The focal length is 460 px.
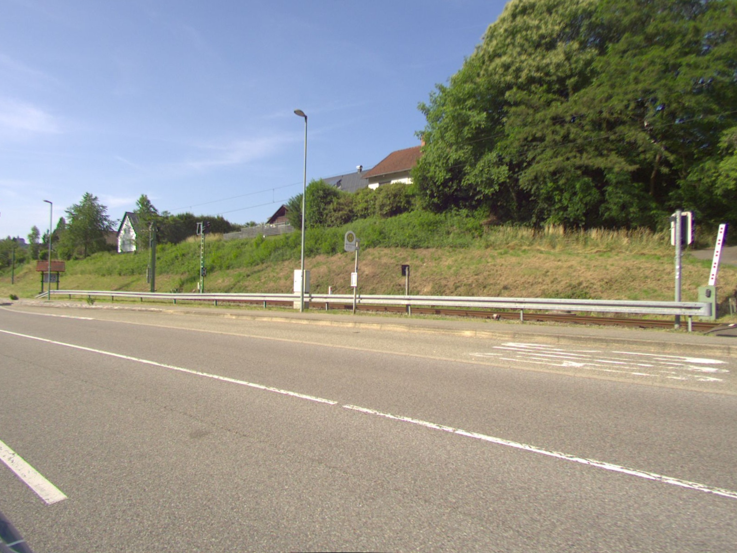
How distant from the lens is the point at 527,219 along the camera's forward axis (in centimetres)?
3200

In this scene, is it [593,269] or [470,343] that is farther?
[593,269]

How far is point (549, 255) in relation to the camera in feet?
80.6

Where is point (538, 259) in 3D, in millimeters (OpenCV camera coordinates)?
(8771, -867, 24368)

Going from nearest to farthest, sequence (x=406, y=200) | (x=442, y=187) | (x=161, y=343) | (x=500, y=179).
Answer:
(x=161, y=343)
(x=500, y=179)
(x=442, y=187)
(x=406, y=200)

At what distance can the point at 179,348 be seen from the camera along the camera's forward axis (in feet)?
34.0

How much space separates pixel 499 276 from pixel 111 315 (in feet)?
63.5

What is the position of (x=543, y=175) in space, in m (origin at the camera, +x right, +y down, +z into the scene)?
(9.46, -5.32, 25.53)

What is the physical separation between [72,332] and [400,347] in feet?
35.1

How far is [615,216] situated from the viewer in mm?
26099

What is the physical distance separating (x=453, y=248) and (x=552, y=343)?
19002 mm

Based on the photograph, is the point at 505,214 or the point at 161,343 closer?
the point at 161,343

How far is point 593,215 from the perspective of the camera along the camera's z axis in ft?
103

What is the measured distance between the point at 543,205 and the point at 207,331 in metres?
22.0

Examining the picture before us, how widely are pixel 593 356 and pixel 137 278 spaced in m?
63.6

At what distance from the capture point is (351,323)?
14.4 meters

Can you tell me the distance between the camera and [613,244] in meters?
23.4

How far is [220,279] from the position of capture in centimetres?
4545

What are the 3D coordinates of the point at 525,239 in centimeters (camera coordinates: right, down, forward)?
(892, -202, 2678)

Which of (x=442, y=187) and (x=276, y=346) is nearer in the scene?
(x=276, y=346)

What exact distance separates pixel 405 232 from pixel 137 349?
25.9m

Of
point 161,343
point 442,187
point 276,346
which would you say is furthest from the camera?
point 442,187

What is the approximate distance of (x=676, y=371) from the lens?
7.57 meters
